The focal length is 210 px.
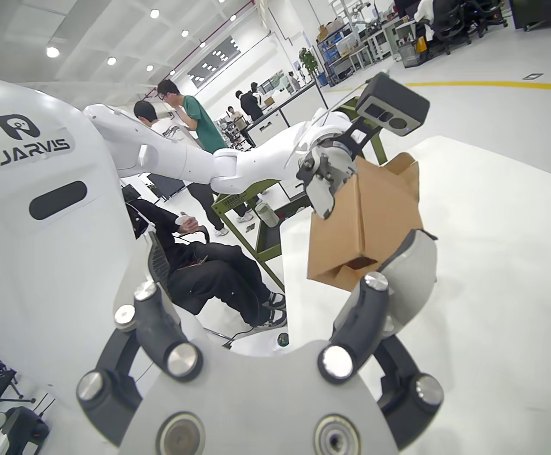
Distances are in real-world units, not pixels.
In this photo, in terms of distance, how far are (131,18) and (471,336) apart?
20.173ft

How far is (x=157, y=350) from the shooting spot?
64 mm

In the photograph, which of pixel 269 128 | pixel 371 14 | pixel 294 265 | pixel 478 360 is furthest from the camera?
pixel 371 14

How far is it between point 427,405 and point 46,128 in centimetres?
36.1

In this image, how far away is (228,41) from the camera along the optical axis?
212.36 inches

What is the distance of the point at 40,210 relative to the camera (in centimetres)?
20.1

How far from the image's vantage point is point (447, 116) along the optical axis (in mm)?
1883

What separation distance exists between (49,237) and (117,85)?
7.030 meters

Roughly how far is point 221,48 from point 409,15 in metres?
4.535

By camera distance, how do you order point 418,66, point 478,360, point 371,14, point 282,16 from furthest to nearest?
point 282,16 > point 371,14 > point 418,66 > point 478,360

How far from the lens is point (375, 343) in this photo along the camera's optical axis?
6.6cm

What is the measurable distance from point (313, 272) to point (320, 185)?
0.309 feet

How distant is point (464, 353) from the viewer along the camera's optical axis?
10.15 inches

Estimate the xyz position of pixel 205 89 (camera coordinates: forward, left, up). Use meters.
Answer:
(5.743, 1.713, 3.742)

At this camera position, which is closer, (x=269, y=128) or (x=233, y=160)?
(x=233, y=160)

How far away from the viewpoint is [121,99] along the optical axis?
537.4 cm

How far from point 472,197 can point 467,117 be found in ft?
6.872

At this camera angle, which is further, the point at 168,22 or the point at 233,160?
the point at 168,22

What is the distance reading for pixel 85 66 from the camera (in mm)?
4015

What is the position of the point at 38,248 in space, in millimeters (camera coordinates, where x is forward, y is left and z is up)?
(204, 233, -26)

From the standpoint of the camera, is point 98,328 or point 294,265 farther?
point 294,265

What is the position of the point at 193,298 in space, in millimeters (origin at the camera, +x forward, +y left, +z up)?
(971, 338, -353)

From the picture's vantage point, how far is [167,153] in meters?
0.457
